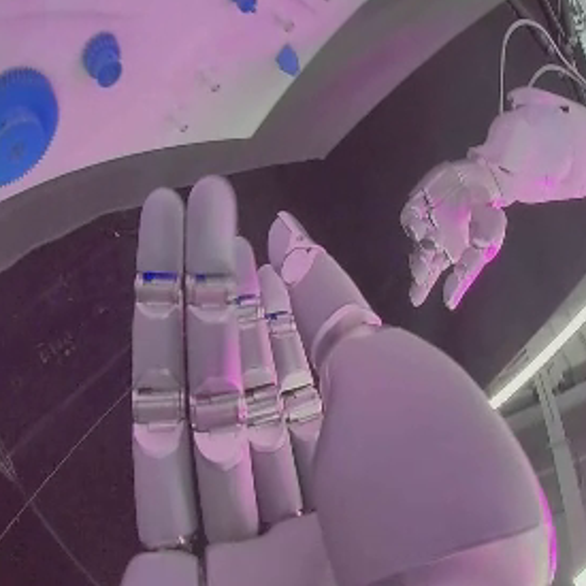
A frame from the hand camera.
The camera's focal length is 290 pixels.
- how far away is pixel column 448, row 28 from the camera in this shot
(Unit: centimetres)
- That's 45.1 centimetres.
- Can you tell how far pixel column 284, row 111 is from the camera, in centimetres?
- About 41.4 centimetres.
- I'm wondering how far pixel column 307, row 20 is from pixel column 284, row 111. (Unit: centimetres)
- Close to 16.4 centimetres.
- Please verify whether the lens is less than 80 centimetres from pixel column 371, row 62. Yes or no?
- Yes.
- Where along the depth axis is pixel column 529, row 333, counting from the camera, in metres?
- I'd say 0.999 metres.
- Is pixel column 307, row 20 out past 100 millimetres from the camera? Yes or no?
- Yes.
